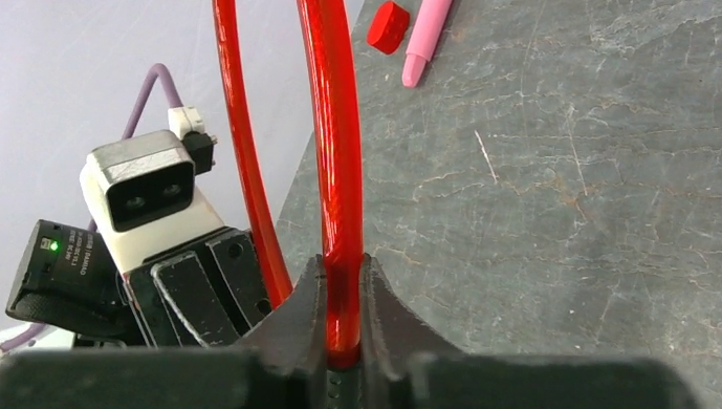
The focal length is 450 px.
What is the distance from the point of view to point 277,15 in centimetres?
73.9

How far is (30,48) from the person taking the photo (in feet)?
1.930

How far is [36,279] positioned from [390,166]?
0.399 metres

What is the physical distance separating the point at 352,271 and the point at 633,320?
0.883 feet

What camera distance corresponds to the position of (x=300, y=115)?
0.808 m

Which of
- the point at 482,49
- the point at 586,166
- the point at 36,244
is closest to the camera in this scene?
the point at 36,244

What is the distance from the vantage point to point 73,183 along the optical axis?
0.657 metres

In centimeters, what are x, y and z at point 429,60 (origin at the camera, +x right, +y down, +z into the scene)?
(8.2, -17.3, 54.9)

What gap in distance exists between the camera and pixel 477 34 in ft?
1.660

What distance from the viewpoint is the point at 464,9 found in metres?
0.534

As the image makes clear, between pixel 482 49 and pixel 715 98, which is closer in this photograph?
pixel 715 98

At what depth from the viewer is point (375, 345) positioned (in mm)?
77

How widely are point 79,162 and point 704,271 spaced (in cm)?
73.7

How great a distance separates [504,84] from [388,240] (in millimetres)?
211

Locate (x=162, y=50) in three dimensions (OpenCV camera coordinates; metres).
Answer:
(-0.295, -0.229, 0.670)

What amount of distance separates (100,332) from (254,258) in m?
0.123

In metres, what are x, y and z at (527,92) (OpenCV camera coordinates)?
(0.158, -0.106, 0.433)

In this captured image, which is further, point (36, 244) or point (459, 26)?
point (459, 26)

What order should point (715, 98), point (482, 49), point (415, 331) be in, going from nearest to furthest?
point (415, 331), point (715, 98), point (482, 49)

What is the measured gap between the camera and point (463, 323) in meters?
0.420

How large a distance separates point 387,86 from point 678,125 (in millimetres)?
366

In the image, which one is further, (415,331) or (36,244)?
(36,244)

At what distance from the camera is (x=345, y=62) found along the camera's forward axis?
120mm
